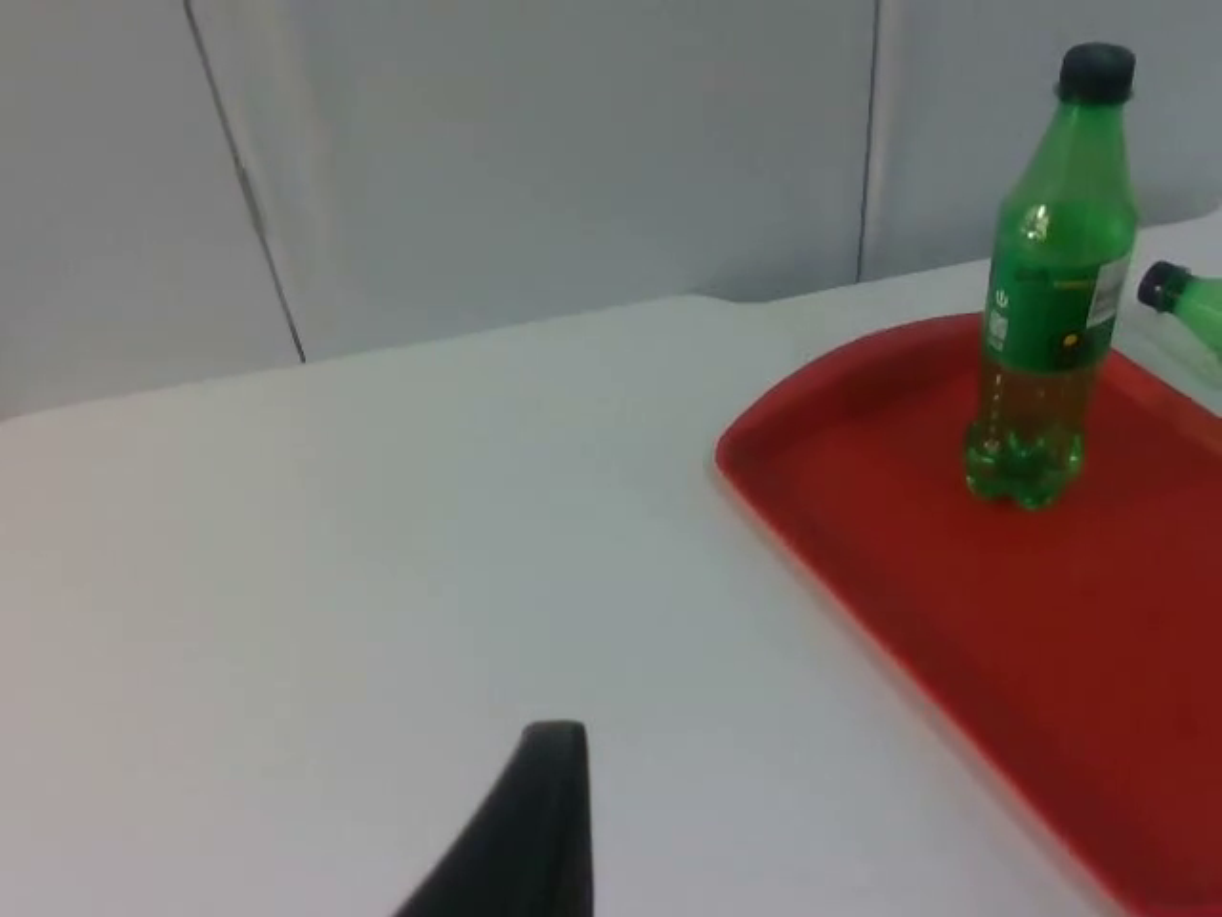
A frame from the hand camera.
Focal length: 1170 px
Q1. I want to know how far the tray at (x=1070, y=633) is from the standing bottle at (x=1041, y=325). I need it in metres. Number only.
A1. 0.148

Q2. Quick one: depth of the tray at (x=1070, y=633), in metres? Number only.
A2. 0.566

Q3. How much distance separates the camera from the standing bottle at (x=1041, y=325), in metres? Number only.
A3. 0.550

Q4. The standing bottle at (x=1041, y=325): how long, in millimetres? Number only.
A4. 236

